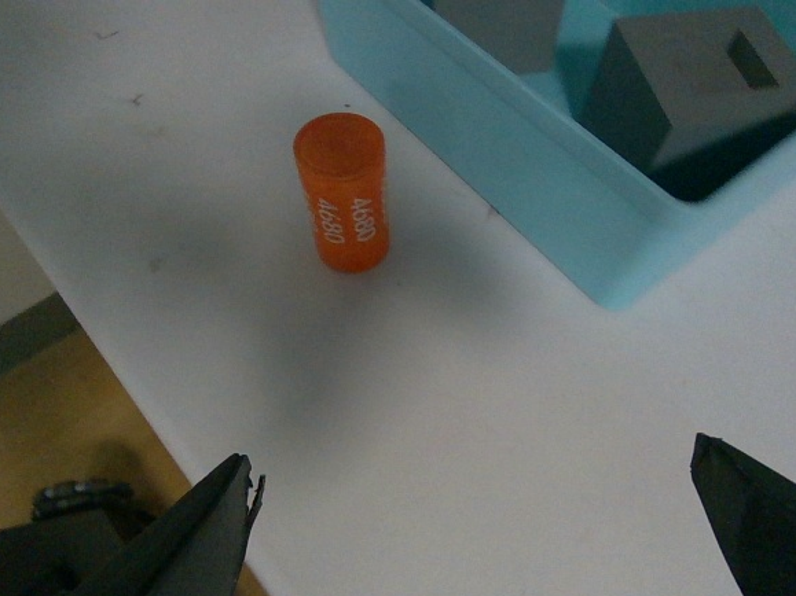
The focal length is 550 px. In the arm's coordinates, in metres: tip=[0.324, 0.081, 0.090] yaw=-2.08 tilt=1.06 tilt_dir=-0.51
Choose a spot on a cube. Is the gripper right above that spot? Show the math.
Cube: pixel (697, 92)
Going straight down, the gripper lands at: (417, 578)
Offset right in the picture ≈ 0.146 m
Offset up in the picture ≈ 0.228 m
Picture right, in the arm's axes = (cos(yaw), sin(yaw)) = (cos(-2.08), sin(-2.08)) = (-0.487, -0.873)
Picture up, in the arm's axes = (-sin(yaw), cos(yaw)) = (0.873, -0.487)
Move = offset right × picture right + offset up × picture up = 0.146 × (-0.487, -0.873) + 0.228 × (0.873, -0.487) = (0.128, -0.238) m
Goal = tip + move = (0.324, 0.081) + (0.128, -0.238) = (0.452, -0.157) m
Distance to move = √(0.128² + (-0.238)²) = 0.270 m
Lined up (within 0.02 m)? 0.270 ≥ 0.02, so no
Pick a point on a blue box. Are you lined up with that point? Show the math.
Blue box: pixel (505, 129)
Going straight down, the gripper lands at: (417, 578)
Offset right in the picture ≈ 0.043 m
Offset up in the picture ≈ 0.207 m
Picture right, in the arm's axes = (cos(yaw), sin(yaw)) = (cos(-2.08), sin(-2.08)) = (-0.487, -0.873)
Picture up, in the arm's axes = (-sin(yaw), cos(yaw)) = (0.873, -0.487)
Move = offset right × picture right + offset up × picture up = 0.043 × (-0.487, -0.873) + 0.207 × (0.873, -0.487) = (0.160, -0.138) m
Goal = tip + move = (0.324, 0.081) + (0.160, -0.138) = (0.484, -0.057) m
Distance to move = √(0.160² + (-0.138)²) = 0.211 m
Lined up (within 0.02 m)? 0.211 ≥ 0.02, so no
